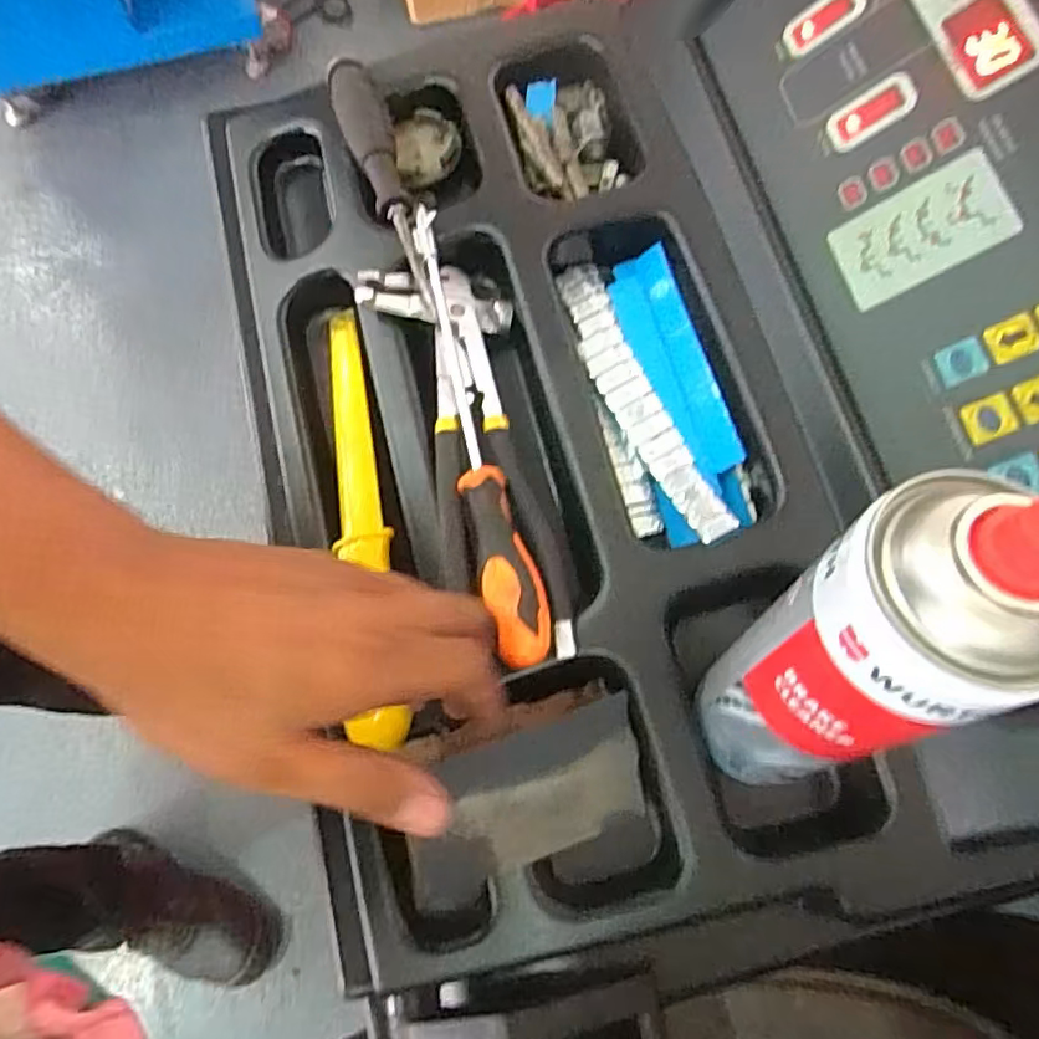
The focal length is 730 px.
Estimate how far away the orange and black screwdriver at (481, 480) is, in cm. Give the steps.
Edges: (413, 215), (545, 661)
Real span across the view ≈ 23.6 cm
Span in the image = √((545 - 413)² + (661 - 215)²) = 465 px
Distance from the camera = focal length · real span / span in the image = 730 · 23.6 / 465 = 37.0 cm
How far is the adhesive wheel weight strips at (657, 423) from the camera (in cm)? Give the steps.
Edges: (563, 271), (715, 540)
Real span across the view ≈ 16.8 cm
Span in the image = √((715 - 563)² + (540 - 271)²) = 309 px
Distance from the camera = focal length · real span / span in the image = 730 · 16.8 / 309 = 39.7 cm
